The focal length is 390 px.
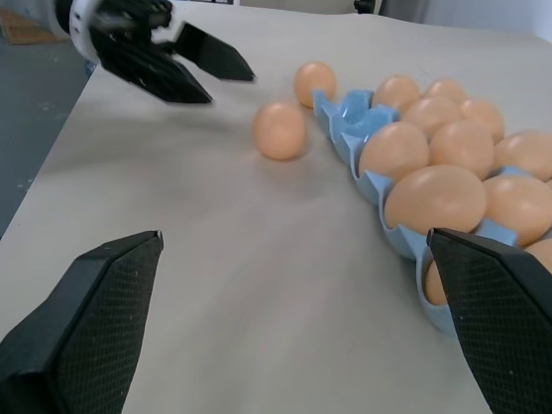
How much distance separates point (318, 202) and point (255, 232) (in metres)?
0.054

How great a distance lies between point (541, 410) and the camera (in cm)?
6.2

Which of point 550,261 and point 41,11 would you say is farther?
point 41,11

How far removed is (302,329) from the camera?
0.177 m

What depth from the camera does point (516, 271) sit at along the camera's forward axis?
0.071m

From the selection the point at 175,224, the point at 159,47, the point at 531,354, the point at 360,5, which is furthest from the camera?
the point at 360,5

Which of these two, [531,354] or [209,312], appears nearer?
[531,354]

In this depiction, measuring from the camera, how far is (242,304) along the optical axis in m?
0.184

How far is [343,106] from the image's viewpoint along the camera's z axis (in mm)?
334

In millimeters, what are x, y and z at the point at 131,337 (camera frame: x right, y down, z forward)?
(-30, 27, 82)

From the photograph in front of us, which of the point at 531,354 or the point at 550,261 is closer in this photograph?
the point at 531,354

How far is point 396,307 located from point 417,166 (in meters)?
0.090

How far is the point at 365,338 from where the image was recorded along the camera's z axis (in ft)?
0.578

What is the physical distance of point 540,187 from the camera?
0.211 meters

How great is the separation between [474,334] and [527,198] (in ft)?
0.527

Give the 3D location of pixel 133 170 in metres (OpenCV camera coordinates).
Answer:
(-0.095, -0.024, 0.260)

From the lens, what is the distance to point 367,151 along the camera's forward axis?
0.246 meters

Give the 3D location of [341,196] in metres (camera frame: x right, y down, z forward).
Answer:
(0.044, -0.007, 0.266)

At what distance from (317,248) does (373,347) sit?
66mm

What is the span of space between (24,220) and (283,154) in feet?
0.541

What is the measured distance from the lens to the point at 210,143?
30.1cm

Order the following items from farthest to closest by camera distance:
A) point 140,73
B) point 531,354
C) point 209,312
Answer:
point 140,73 > point 209,312 > point 531,354

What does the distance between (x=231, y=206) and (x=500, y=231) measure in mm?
151
